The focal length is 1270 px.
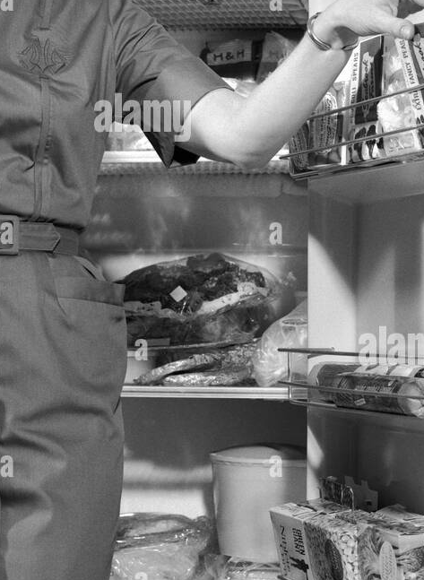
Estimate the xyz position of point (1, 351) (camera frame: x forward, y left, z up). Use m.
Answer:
(1.57, 0.26, -0.08)

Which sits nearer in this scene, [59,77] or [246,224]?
[59,77]

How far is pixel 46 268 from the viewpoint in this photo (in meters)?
1.60

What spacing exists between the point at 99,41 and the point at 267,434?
106 cm

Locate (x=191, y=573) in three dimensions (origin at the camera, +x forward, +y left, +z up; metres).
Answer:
(2.30, 0.04, -0.49)

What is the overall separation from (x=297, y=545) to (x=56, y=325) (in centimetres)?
50

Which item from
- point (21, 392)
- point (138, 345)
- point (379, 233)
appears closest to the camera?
point (21, 392)

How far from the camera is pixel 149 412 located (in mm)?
2545

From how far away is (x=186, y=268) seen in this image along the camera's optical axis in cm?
238

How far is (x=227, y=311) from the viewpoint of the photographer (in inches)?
90.6

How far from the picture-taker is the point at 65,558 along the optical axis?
1.58 m

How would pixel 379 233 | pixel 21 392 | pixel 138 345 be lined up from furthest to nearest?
pixel 138 345 → pixel 379 233 → pixel 21 392

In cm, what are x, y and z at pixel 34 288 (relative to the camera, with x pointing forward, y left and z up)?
(158, 22, 0)

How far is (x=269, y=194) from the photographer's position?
2482 millimetres

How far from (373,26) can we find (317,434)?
2.52ft

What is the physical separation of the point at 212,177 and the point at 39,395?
984 millimetres

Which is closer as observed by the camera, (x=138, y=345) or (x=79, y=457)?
(x=79, y=457)

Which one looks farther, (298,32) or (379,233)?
(298,32)

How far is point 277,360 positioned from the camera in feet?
7.14

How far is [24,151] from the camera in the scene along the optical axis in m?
1.59

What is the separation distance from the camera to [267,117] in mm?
1498

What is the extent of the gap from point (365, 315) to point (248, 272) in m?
0.43

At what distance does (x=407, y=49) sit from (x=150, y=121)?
35cm
